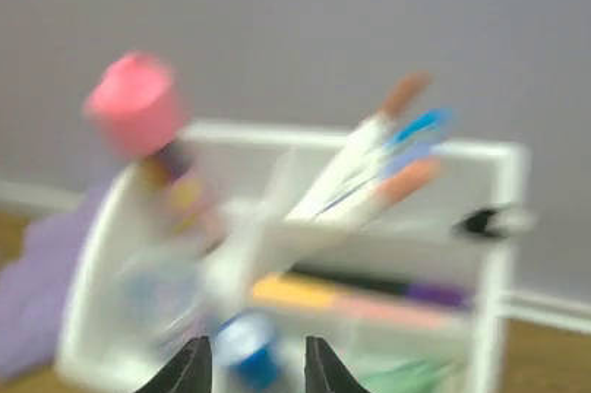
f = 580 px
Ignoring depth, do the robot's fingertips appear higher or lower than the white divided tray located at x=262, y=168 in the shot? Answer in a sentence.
In the shot, the robot's fingertips appear lower than the white divided tray located at x=262, y=168.

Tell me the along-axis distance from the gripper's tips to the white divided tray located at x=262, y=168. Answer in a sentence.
Along the gripper's pointing direction, the white divided tray lies ahead of the fingertips by 7.9 inches.

